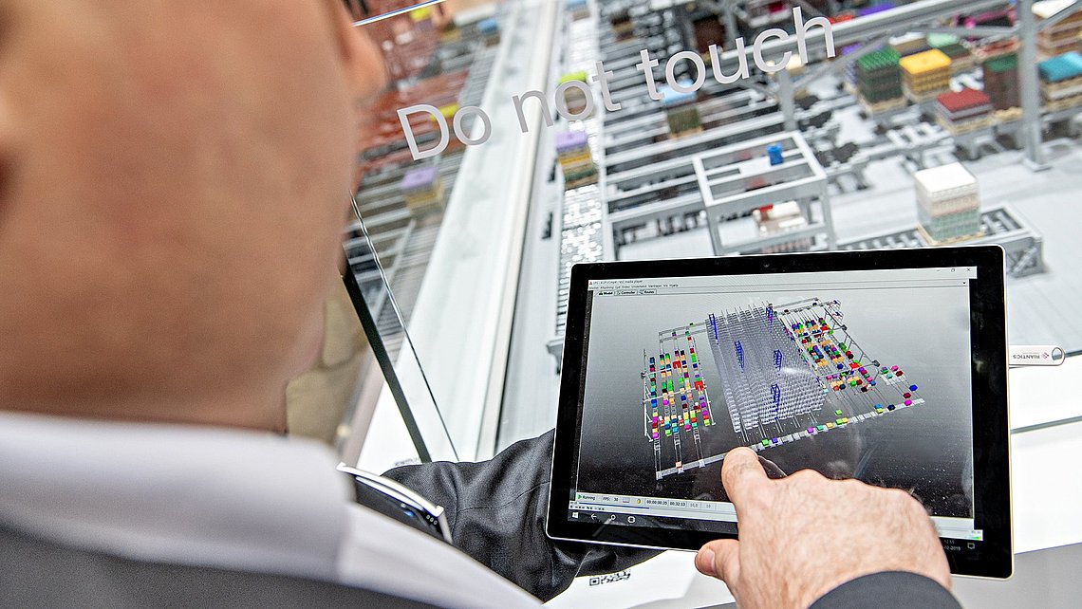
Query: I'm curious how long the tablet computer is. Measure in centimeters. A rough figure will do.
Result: 29 cm
